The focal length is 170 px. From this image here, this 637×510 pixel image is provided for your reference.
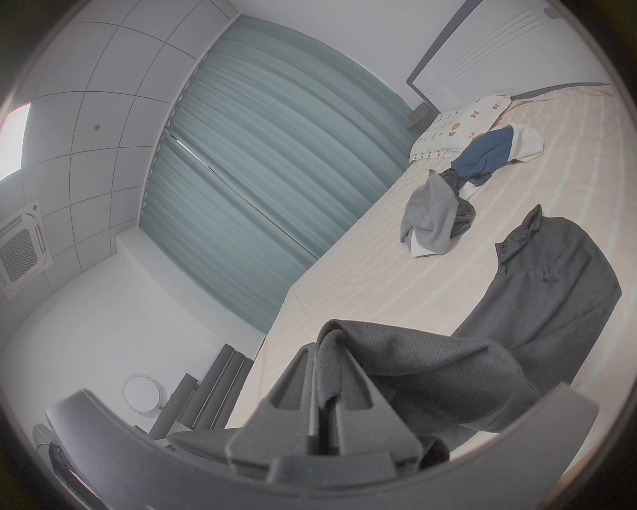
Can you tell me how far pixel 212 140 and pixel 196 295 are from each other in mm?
2073

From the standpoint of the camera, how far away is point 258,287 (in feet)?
6.938

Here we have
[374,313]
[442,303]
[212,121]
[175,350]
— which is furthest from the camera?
[175,350]

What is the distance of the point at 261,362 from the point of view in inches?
33.17

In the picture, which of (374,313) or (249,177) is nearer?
(374,313)

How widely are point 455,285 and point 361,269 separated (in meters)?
0.414

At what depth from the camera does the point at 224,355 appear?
1.950m

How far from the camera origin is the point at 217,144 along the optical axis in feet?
4.699

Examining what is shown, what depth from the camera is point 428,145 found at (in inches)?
30.30

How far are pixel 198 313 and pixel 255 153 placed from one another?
2179 millimetres

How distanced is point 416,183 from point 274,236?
4.630 ft

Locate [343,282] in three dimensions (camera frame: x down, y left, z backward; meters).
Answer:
(0.119, -0.114, -0.742)

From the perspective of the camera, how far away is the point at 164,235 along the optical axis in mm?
2020

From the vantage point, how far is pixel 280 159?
1449 mm

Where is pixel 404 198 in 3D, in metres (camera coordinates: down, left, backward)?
(-0.291, -0.444, -0.802)

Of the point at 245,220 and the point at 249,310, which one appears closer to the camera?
the point at 245,220

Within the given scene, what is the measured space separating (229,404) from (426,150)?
9.984 ft

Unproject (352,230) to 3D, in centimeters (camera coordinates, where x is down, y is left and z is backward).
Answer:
(-17.6, -24.9, -121.6)

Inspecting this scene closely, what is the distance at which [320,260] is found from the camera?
142.1 centimetres

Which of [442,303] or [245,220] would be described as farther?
[245,220]

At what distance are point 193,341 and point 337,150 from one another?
9.645 ft

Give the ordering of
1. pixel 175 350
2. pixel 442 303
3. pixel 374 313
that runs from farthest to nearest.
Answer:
pixel 175 350, pixel 374 313, pixel 442 303

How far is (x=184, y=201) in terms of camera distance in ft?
5.734
